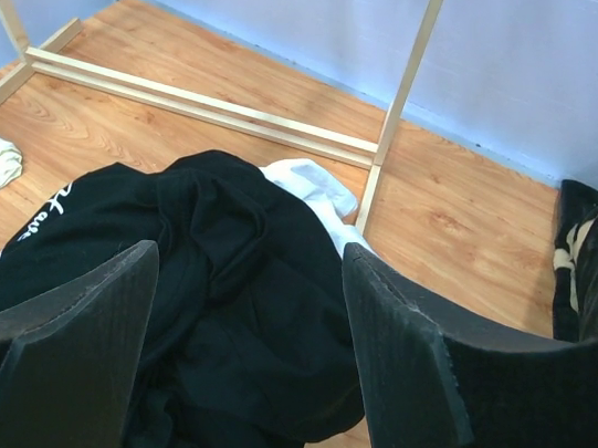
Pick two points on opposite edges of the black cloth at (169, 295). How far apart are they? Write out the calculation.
Actual size ≈ 26.5 cm
Endpoints: (63, 189), (315, 441)
Size in the image = sqrt((315 - 63)^2 + (441 - 189)^2) = 356 px
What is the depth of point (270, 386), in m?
0.262
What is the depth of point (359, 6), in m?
0.646
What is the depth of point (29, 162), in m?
0.607
